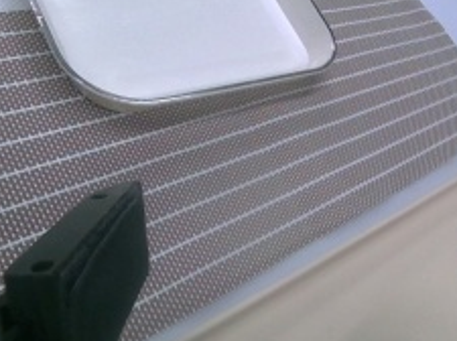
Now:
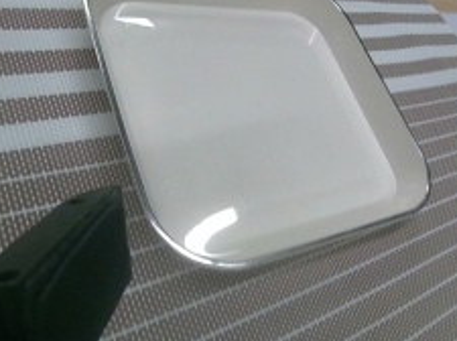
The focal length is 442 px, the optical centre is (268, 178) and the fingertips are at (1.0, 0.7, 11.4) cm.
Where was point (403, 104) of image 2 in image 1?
out of view
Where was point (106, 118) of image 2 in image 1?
out of view
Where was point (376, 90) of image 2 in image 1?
out of view
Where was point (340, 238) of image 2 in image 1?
[246, 87]
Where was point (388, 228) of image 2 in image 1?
[300, 90]
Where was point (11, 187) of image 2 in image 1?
out of view
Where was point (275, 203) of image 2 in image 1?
[185, 66]
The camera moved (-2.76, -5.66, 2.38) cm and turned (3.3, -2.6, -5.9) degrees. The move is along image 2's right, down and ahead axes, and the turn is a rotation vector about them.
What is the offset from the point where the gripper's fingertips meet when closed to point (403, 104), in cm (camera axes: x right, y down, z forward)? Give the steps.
In image 1: out of view, so can't triangulate
Depth by eye ~ 28.2 cm
Right of the camera = (x - centre x) * depth / focal length = (403 - 268) * 28.2 / 442 = 8.6 cm
Down from the camera = (y - centre y) * depth / focal length = (104 - 178) * 28.2 / 442 = -4.7 cm
From the fingertips = (right, down, depth) - fingertips = (8.6, -4.7, 28.2) - (1.0, 0.7, 11.4) = (7.6, -5.4, 16.8) cm
Between the fingers? no
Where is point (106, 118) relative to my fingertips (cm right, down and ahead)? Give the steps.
In image 1: out of view, so can't triangulate
Depth by eye ~ 18.2 cm
Right of the camera = (x - centre x) * depth / focal length = (106 - 268) * 18.2 / 442 = -6.7 cm
Down from the camera = (y - centre y) * depth / focal length = (118 - 178) * 18.2 / 442 = -2.5 cm
From the fingertips = (right, down, depth) - fingertips = (-6.7, -2.5, 18.2) - (1.0, 0.7, 11.4) = (-7.7, -3.2, 6.8) cm
Between the fingers? no
